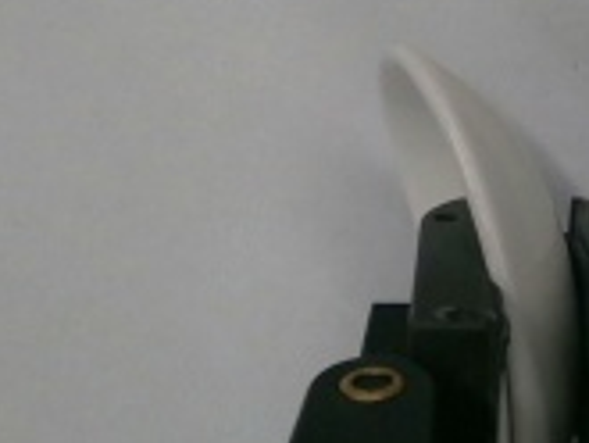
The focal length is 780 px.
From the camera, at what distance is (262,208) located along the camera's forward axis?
127 millimetres

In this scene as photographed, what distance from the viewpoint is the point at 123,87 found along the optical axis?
14.1 centimetres

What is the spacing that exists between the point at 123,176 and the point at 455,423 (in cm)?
8.0

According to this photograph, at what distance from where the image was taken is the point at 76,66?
0.14 metres

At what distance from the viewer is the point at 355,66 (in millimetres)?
132

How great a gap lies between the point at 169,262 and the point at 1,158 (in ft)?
0.12

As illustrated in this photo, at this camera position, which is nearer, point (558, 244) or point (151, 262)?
point (558, 244)

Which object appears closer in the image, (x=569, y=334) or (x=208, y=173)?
(x=569, y=334)

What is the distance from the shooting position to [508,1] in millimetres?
129

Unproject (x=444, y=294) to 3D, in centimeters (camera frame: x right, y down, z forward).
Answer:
(1.5, 0.8, 7.8)

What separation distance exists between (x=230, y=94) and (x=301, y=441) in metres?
0.08

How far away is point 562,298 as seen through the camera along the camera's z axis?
0.09 m

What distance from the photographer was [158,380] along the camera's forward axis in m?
0.12

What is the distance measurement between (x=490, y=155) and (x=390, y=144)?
0.02 metres

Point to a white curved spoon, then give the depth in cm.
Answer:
(480, 158), 9.6 cm

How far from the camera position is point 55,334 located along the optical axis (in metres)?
0.13

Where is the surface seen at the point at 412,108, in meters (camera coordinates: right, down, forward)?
(0.018, -0.017, 0.119)
